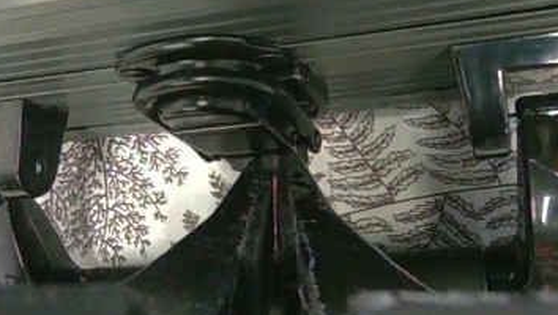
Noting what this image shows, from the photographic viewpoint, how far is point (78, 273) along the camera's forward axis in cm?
15.2

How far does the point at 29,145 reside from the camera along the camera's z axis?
0.451 ft

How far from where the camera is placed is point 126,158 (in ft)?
0.58

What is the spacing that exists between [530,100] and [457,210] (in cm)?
4.3

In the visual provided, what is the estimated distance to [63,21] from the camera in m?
0.10

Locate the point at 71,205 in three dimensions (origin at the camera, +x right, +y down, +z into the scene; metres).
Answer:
(-0.053, 0.012, 0.175)

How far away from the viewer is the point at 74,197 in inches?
6.92

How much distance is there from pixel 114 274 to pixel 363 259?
88mm

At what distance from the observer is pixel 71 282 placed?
0.493 ft

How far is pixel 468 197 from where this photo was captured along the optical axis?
0.15 meters

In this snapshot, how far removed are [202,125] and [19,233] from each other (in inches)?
1.97

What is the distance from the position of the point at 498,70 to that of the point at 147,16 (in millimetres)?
60

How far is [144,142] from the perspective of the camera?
17.5 cm

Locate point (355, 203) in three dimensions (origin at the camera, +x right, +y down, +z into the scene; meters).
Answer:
(0.018, 0.010, 0.159)

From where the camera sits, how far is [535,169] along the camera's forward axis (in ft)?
0.39

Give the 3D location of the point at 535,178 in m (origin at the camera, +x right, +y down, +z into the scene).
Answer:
(0.045, 0.004, 0.120)

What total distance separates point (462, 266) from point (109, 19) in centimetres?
8.2
